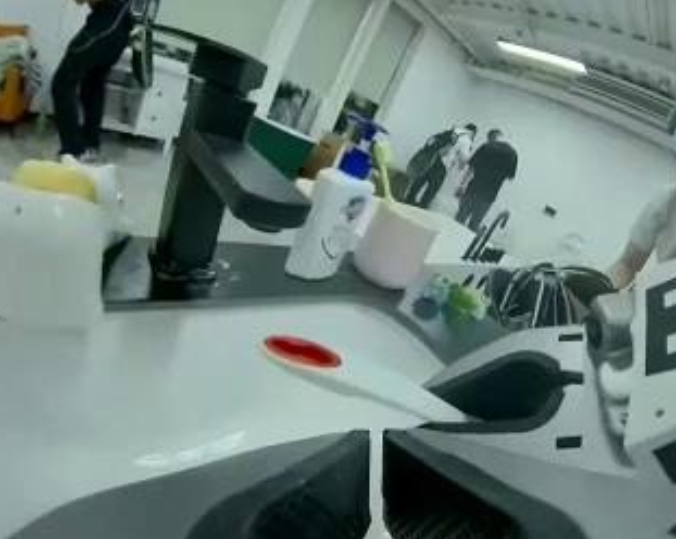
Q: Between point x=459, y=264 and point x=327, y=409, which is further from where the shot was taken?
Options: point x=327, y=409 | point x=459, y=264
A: point x=459, y=264
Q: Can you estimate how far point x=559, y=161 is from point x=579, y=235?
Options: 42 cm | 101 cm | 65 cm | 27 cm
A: 101 cm
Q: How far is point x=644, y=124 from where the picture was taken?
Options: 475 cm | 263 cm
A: 263 cm
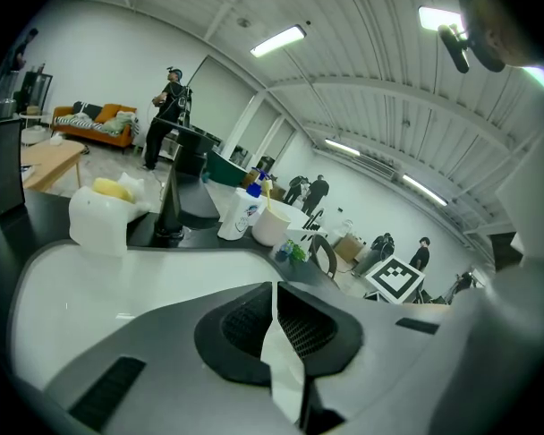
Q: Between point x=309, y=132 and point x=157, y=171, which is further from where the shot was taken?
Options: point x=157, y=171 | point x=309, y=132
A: point x=309, y=132
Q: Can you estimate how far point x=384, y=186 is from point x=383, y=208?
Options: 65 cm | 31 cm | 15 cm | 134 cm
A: 65 cm
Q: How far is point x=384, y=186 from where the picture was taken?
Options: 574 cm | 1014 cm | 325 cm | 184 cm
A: 325 cm
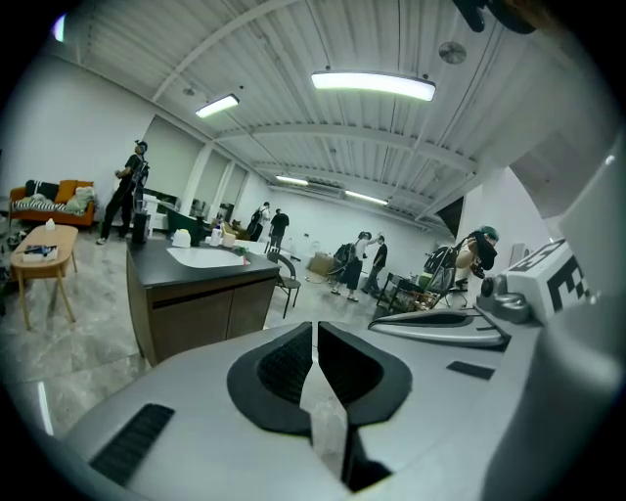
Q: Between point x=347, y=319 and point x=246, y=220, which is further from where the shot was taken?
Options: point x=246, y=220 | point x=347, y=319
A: point x=246, y=220
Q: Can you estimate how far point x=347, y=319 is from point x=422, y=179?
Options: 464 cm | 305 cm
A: 305 cm
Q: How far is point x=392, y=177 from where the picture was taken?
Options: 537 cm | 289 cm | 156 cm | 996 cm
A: 289 cm
